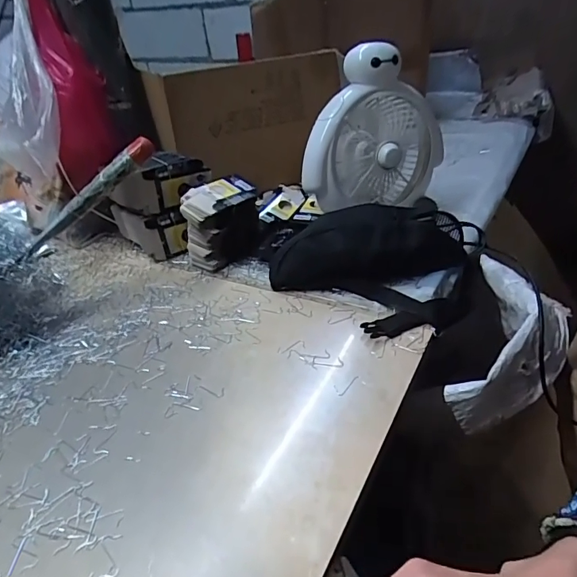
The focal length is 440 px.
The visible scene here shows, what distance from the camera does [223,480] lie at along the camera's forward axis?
15.47 inches

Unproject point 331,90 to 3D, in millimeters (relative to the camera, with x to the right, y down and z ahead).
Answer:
(93, -425, 970)

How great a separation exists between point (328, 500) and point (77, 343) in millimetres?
385

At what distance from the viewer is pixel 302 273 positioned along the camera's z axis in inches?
24.46

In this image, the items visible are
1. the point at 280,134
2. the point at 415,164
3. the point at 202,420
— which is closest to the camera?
the point at 202,420

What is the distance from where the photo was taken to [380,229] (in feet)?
1.976

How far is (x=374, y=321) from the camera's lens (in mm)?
554

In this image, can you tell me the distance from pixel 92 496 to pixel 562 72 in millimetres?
1464

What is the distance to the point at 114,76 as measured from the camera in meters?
0.729

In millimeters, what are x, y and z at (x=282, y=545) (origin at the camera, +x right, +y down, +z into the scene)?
(-5, 203, 345)

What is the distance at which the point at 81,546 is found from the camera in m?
0.352

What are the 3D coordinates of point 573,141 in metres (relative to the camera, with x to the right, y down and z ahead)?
(0.868, -0.445, 1.370)

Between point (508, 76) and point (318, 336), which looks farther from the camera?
point (508, 76)

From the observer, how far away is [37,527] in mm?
368

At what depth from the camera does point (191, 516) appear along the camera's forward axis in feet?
1.209

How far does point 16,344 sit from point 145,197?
0.910ft

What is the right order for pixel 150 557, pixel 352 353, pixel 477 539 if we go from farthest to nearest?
pixel 477 539
pixel 352 353
pixel 150 557

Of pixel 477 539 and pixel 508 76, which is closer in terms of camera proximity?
pixel 477 539

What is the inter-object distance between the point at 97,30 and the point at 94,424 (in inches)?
23.69

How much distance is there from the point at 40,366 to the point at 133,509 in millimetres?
251

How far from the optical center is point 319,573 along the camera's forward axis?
0.326 m

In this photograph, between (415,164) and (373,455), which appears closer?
(373,455)

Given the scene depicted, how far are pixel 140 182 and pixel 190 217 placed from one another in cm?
8.9
